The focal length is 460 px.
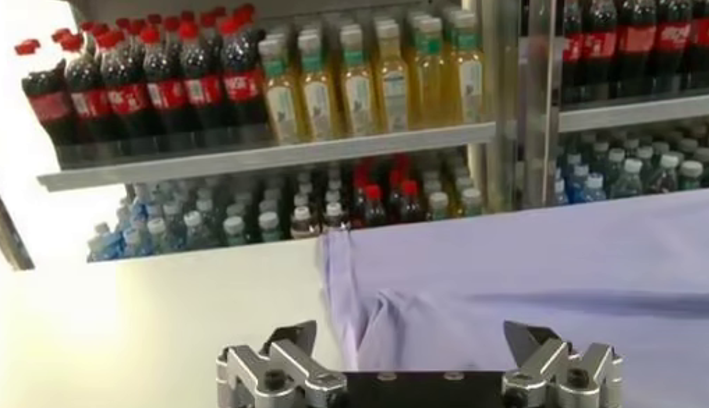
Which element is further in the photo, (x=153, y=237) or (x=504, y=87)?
(x=153, y=237)

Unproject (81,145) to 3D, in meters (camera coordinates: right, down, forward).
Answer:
(-0.523, -0.112, 0.917)

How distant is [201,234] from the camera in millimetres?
970

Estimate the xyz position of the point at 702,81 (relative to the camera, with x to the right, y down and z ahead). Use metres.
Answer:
(0.701, -0.247, 0.881)

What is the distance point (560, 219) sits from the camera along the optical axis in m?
0.375

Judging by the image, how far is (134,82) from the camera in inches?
34.07

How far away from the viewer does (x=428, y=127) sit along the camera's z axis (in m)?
0.904

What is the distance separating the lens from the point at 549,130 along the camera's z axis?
0.781 m

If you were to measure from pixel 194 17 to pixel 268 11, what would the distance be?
0.646 feet

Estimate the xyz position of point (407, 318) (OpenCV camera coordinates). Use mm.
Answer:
(35, 74, 293)

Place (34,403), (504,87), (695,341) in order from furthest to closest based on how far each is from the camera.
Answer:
(504,87) > (34,403) > (695,341)

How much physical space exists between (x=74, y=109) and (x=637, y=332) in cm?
96.8

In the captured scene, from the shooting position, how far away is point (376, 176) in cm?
104.8

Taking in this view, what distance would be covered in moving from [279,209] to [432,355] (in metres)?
0.804

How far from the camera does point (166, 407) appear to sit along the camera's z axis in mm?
254

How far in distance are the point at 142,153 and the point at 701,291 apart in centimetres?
91.6

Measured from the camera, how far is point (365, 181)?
1.005m

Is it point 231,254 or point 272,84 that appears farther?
point 272,84

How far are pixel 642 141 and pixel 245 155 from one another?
3.094 ft

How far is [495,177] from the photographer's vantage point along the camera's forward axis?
0.943 m

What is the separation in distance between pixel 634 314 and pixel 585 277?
0.135ft

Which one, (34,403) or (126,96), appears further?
(126,96)

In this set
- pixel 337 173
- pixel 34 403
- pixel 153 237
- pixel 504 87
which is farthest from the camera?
pixel 337 173
